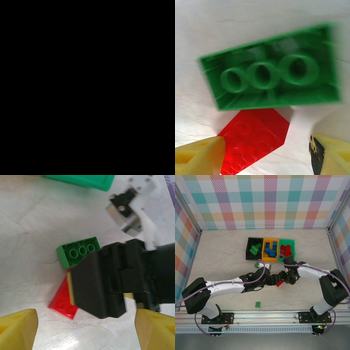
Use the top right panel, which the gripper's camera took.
**What's the left-right separation from the fingertips to the green brick @ <273, 80>?**
0.3 cm to the right to line up with the green brick @ <273, 80>.

**Report the horizontal and vertical correction that brings the gripper in line with the red brick @ <255, 136>.**
Needs 0.7 cm to the left and 0.5 cm up to point at the red brick @ <255, 136>.

**how much up/down does the arm need to go, in the gripper's frame, to face the green brick @ <273, 80> straight on**
4.5 cm up.

